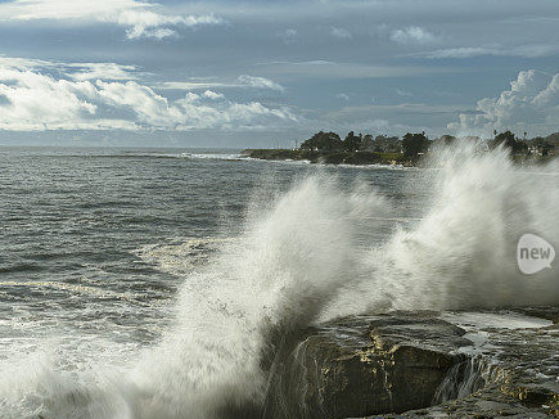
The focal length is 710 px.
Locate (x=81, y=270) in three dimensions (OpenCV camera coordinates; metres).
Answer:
(-6.66, 2.07, 23.81)

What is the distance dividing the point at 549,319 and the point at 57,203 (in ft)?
140

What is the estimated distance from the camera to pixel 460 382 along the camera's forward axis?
9627mm

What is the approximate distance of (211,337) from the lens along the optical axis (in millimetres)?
13117

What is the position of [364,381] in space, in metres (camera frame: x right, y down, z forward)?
(1.21, 2.44, 9.90)

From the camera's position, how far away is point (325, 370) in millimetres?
10269

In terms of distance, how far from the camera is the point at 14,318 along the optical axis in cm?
1704

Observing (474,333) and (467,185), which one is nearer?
(474,333)

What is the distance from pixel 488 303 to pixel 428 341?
13.8 ft

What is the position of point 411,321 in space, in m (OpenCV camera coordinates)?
(2.25, 1.92, 11.91)

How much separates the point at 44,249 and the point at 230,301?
52.3 ft

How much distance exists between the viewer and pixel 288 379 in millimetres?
11138

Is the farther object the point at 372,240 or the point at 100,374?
the point at 372,240

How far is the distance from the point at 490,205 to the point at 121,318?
9942mm

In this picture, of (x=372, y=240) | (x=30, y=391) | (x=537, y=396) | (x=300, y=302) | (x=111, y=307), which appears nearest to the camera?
(x=537, y=396)

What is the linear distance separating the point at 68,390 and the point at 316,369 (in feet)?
12.3

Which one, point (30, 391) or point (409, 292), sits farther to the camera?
point (409, 292)

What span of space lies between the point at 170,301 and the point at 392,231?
16.2 meters

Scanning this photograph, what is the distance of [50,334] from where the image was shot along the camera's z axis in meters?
15.2

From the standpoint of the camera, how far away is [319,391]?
10274 millimetres

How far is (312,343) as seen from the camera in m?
11.0

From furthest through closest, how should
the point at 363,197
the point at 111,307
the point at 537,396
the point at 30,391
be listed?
the point at 363,197 > the point at 111,307 > the point at 30,391 > the point at 537,396

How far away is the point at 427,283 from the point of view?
15.6 meters
